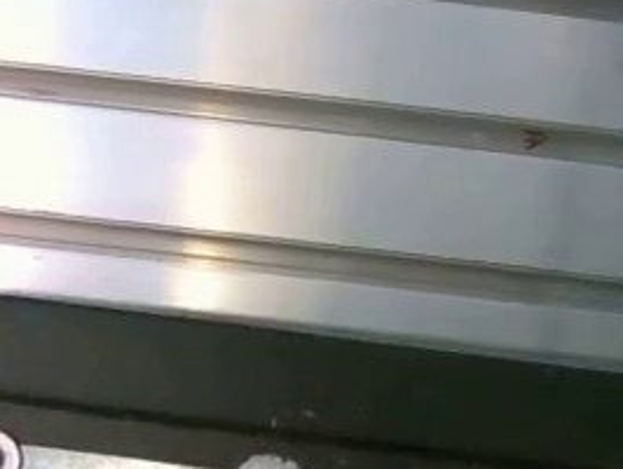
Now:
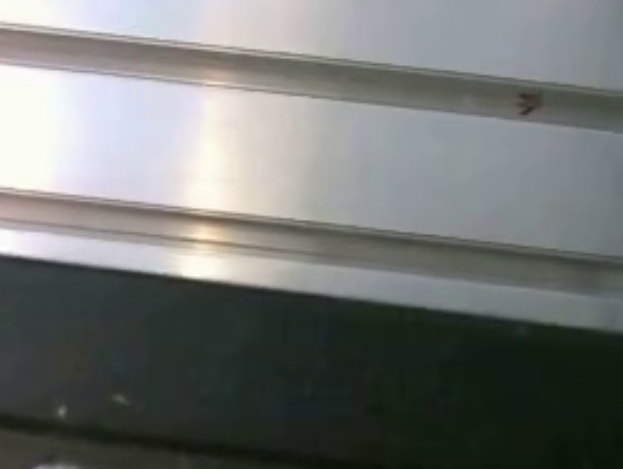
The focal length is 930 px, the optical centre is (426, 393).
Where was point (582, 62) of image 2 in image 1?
[582, 103]
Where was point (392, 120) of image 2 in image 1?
[413, 155]
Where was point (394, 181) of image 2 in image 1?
[415, 209]
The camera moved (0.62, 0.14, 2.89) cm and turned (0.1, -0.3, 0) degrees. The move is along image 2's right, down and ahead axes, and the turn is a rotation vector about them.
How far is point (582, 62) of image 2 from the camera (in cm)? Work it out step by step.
Same point in image 1: (582, 103)
Lens distortion: small
Corrected for the turn = (582, 103) rotated by (-0.1, 0.3, 0) degrees = (587, 105)
Shift in y = 105 - 62 = 43 px
Pixels from centre = 105 - 393 = -288 px
Depth = (focal length * move down - pixels from centre * move ahead) / shift = (930 * 0.14 - (-288) * 2.89) / 43 = (130.2 - (-832.32)) / 43 = 962.52 / 43 = 22.4 cm
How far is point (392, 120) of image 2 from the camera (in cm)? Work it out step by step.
Same point in image 1: (413, 155)
Lens distortion: small
Corrected for the turn = (413, 155) rotated by (-0.1, 0.3, 0) degrees = (418, 157)
Shift in y = 157 - 120 = 37 px
Pixels from centre = 157 - 393 = -236 px
Depth = (focal length * move down - pixels from centre * move ahead) / shift = (930 * 0.14 - (-236) * 2.89) / 37 = (130.2 - (-682.04)) / 37 = 812.24 / 37 = 22.0 cm
